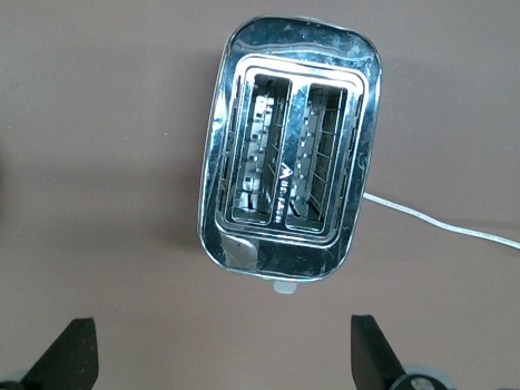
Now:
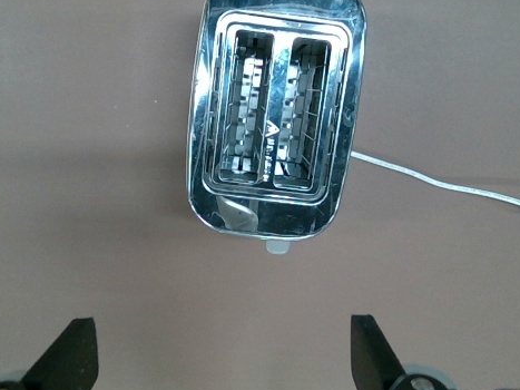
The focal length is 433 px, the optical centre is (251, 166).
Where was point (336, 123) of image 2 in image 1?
[350, 167]
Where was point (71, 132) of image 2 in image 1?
[80, 161]
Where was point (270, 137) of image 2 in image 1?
[284, 179]
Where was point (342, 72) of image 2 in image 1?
[356, 118]
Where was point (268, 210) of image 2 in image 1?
[280, 251]
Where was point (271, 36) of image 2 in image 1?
[288, 80]
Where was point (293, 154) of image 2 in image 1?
[302, 193]
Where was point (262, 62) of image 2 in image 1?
[273, 101]
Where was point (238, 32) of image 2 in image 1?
[257, 76]
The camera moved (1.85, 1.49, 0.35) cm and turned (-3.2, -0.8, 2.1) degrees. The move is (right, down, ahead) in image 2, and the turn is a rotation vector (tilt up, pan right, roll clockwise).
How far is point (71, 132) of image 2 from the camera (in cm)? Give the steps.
Match in image 1: (80, 161)
Lens distortion: small
With the camera's turn undone = (80, 161) rotated by (3.2, 0.8, -2.1) degrees = (86, 143)
Parallax in x = 86 - 71 = 15 px
Pixels from centre = 86 - 251 = -165 px
Depth = (focal length · move right - pixels from centre · move ahead) / parallax = (433 · 1.85 - (-165) · 0.35) / 15 = (801.05 - (-57.75)) / 15 = 858.8 / 15 = 57.3 cm
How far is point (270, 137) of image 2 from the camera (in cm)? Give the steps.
Match in image 1: (284, 179)
Lens distortion: small
With the camera's turn undone = (284, 179) rotated by (3.2, 0.8, -2.1) degrees = (290, 153)
Parallax in x = 290 - 270 = 20 px
Pixels from centre = 290 - 251 = 39 px
Depth = (focal length · move right - pixels from centre · move ahead) / parallax = (433 · 1.85 - 39 · 0.35) / 20 = (801.05 - 13.65) / 20 = 787.4 / 20 = 39.4 cm
